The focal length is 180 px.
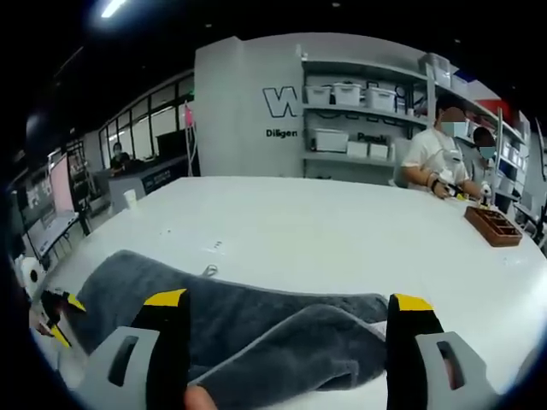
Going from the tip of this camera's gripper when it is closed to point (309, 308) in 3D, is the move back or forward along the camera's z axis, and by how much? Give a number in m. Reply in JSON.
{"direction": "forward", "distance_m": 0.139}

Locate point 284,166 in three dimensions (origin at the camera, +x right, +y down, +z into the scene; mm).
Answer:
(24, -675, 2573)

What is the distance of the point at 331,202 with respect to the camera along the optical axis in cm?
66.6

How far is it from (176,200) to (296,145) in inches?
79.59

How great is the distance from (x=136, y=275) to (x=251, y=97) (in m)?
2.613

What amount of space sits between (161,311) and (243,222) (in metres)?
0.482

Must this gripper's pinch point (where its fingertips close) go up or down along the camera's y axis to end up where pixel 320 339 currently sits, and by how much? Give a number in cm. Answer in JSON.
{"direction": "down", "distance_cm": 13.0}

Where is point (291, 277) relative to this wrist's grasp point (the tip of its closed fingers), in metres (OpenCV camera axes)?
(0.007, 0.072, 0.217)

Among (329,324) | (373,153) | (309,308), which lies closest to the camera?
(329,324)

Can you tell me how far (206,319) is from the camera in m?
0.243

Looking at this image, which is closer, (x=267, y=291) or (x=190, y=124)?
(x=267, y=291)

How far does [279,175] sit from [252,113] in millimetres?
1025

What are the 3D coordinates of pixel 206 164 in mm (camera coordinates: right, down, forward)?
(-1257, -808, 2723)

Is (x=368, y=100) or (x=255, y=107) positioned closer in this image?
(x=368, y=100)

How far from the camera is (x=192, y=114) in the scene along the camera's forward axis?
2288 mm

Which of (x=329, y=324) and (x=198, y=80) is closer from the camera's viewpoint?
(x=329, y=324)

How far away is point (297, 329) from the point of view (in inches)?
9.19

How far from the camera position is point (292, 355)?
0.194 m

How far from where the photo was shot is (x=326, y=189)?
792 millimetres

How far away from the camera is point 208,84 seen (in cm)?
206.2

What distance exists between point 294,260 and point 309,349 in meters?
0.207

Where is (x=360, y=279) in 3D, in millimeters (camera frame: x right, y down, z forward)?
(157, 134, 324)

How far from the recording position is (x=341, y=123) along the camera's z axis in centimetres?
214.2

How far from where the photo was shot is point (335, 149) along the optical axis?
2.005 m

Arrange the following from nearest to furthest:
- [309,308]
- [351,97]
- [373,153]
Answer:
[309,308] < [351,97] < [373,153]

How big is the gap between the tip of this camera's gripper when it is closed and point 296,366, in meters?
0.160

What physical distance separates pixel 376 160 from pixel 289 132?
49.06 inches
